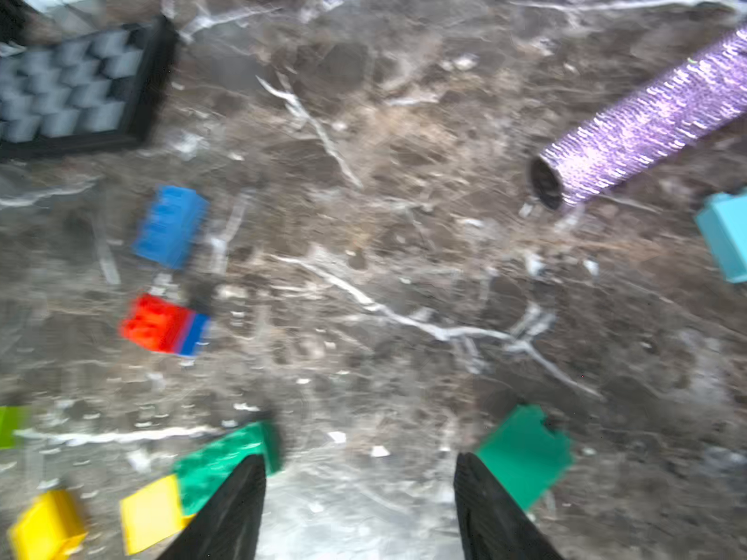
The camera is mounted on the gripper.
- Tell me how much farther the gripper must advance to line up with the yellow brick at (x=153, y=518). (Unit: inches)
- Looks like 2.3 inches.
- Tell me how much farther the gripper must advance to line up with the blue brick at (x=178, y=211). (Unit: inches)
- Looks like 8.0 inches.
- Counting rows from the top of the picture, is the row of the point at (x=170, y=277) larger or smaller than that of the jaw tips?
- The row number is smaller for the point at (x=170, y=277).
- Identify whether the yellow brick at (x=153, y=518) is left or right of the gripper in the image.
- left
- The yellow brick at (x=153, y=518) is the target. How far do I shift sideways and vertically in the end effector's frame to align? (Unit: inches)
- Shift 5.3 inches to the left and 5.1 inches down.
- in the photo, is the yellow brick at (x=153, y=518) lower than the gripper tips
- Yes.
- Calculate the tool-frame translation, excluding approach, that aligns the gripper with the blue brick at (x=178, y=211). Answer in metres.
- The alignment correction needed for the blue brick at (x=178, y=211) in gripper coordinates is 0.153 metres to the left and 0.022 metres up.
